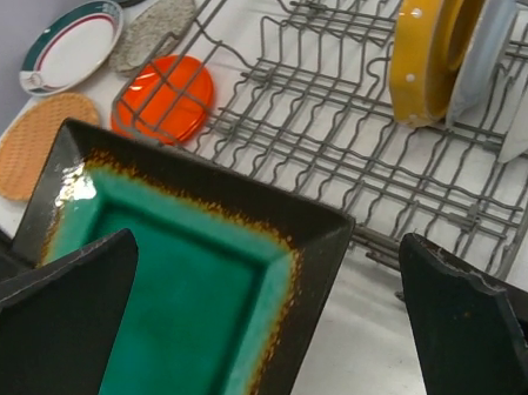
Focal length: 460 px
Question: Tell me the distance between the camera and the yellow plate at (433, 21). Roughly is fine.
Answer: From the viewpoint of this photo, the yellow plate at (433, 21) is 34cm away.

Question: How much lateral travel brings the tool tip in line with the pale plate at (494, 35)? Roughly is fine.
Answer: I need to move sideways to line up with the pale plate at (494, 35), and the move is 17cm to the right.

Question: Along the gripper's pointing direction, how far is the fingertip plane from the pale plate at (494, 35)? Roughly is fine.
Answer: Along where the gripper points, the separation between its tips and the pale plate at (494, 35) is 25cm.

